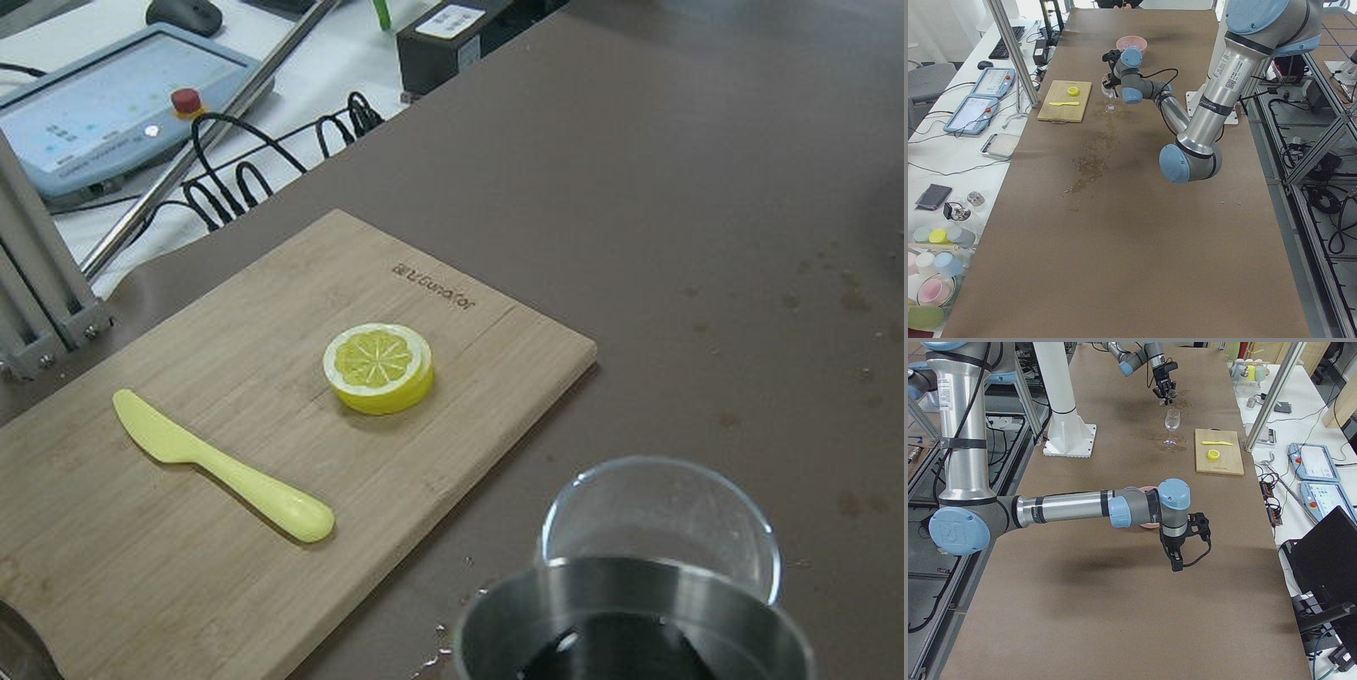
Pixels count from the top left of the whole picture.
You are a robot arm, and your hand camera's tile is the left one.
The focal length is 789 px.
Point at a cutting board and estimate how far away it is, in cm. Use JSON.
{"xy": [340, 581], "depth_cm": 39.5}
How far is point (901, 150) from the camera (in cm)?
67.7
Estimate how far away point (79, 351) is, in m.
0.509
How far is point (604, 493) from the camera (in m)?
0.223
